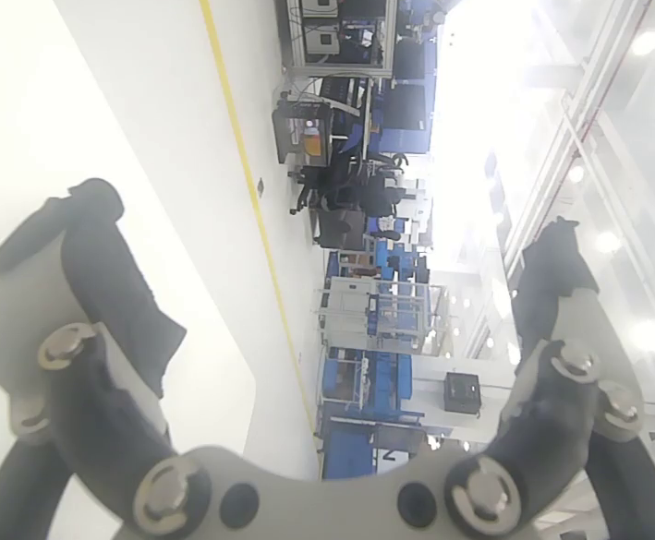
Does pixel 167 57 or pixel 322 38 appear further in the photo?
pixel 322 38

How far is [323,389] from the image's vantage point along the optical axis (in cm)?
637.1

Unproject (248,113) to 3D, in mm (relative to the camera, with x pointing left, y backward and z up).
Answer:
(495, -2467, 996)

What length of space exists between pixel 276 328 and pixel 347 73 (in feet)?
7.335

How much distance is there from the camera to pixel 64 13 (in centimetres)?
105.8

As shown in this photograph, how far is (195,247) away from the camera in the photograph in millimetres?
2015

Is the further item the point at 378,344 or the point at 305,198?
the point at 378,344

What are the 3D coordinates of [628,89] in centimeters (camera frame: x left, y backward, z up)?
(-378.5, -478.4, 229.0)

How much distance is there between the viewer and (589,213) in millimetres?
5683

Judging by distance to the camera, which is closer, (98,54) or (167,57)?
(98,54)

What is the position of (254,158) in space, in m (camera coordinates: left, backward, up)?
(0.481, -2.655, 0.759)

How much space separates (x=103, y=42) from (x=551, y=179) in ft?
20.768

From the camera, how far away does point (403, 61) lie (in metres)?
3.170

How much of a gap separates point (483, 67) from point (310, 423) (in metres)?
5.288

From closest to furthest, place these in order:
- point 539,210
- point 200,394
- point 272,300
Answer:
point 200,394 < point 272,300 < point 539,210

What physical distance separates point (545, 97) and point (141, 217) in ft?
21.642

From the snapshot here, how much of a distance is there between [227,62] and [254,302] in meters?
1.621

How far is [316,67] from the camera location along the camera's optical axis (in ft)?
10.058

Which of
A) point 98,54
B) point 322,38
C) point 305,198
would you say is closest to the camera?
point 98,54

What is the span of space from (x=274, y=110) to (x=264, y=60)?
16.14 inches

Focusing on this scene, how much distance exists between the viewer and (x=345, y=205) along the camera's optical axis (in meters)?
4.102

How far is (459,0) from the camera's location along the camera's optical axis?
310.0 centimetres

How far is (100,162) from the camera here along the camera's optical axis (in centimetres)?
39.3
